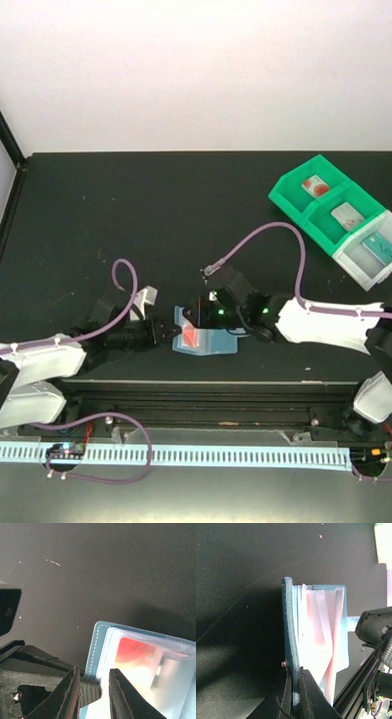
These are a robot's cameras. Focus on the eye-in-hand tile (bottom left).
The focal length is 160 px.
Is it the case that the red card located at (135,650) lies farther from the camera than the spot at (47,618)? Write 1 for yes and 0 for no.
0
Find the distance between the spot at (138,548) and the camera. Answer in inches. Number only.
6.4
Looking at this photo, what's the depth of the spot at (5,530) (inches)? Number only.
14.4
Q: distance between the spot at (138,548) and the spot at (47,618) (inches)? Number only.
6.4
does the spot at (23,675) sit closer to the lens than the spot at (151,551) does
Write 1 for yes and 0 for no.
1
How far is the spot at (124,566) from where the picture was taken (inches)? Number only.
6.8
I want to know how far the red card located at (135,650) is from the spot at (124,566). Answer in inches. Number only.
3.6
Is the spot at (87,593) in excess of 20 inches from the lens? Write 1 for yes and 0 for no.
0
